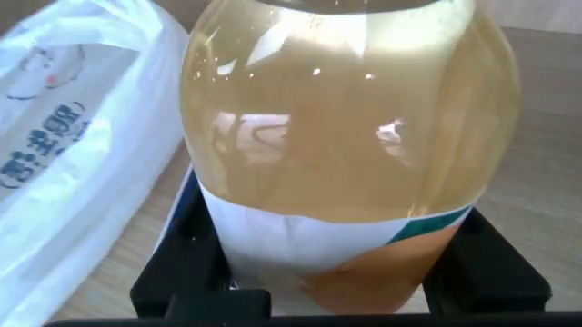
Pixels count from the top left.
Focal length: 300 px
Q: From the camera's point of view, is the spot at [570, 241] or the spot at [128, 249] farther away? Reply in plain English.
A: Depth comparison of the spot at [128, 249] and the spot at [570, 241]: the farther is the spot at [128, 249].
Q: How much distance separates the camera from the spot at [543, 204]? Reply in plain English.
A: The camera depth at the spot at [543, 204] is 25.4 centimetres.
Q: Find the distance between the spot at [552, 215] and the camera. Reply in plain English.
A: The spot at [552, 215] appears at a camera distance of 24.9 centimetres.
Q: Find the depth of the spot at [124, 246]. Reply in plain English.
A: From the look of it, the spot at [124, 246] is 28.8 centimetres from the camera.
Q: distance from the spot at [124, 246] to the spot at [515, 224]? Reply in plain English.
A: The spot at [124, 246] and the spot at [515, 224] sit about 35.8 centimetres from each other.
